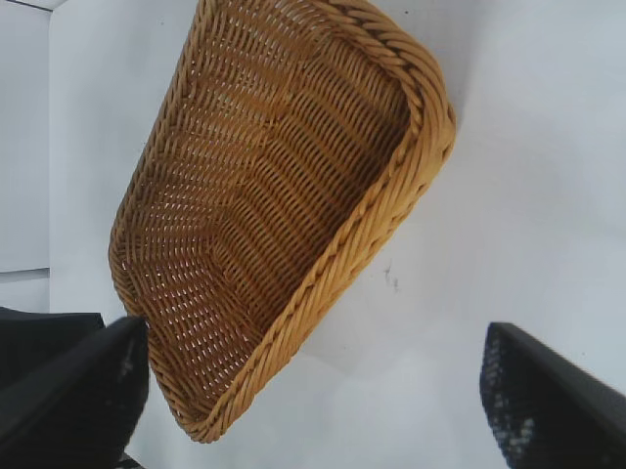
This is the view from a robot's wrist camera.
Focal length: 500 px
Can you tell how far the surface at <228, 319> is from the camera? 15.2 inches
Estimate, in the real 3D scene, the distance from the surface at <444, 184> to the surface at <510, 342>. 7.7 inches
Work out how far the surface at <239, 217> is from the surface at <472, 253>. 7.5 inches
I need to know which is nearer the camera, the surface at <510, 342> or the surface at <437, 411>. the surface at <510, 342>
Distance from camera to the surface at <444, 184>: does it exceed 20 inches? no
